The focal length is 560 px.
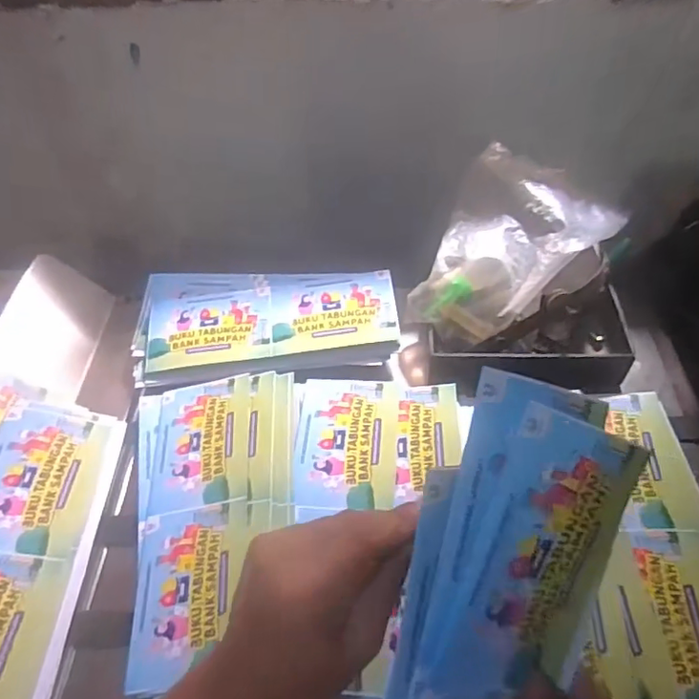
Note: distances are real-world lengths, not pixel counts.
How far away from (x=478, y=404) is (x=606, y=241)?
495mm

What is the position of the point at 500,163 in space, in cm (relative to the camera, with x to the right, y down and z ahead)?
(19.3, -23.7, 71.7)

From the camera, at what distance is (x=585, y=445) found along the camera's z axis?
0.304m

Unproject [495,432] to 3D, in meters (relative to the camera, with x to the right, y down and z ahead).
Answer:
(0.076, 0.043, 0.293)

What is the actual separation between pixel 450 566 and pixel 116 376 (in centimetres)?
56.2

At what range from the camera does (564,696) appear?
0.332m

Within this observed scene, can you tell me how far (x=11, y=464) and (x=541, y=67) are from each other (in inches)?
31.41

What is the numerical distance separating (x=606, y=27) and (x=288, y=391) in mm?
593

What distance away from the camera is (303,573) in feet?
0.863

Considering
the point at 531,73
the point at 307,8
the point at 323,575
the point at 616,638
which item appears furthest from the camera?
the point at 531,73

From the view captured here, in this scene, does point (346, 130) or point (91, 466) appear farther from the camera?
point (346, 130)

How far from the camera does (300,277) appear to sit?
2.410ft

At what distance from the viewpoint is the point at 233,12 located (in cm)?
68.2

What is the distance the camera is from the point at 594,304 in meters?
0.692

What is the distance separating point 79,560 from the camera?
21.95 inches

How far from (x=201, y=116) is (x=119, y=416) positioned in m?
0.430

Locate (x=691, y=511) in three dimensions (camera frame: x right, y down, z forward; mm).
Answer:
(331, 156, 542)

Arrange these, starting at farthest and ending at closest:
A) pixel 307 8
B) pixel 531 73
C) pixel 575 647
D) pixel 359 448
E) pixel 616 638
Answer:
1. pixel 531 73
2. pixel 307 8
3. pixel 359 448
4. pixel 616 638
5. pixel 575 647

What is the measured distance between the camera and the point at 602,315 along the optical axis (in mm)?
687

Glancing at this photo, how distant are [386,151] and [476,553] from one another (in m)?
0.622

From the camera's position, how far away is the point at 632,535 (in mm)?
531

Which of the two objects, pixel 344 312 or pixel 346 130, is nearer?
pixel 344 312

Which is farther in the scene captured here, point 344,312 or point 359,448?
point 344,312
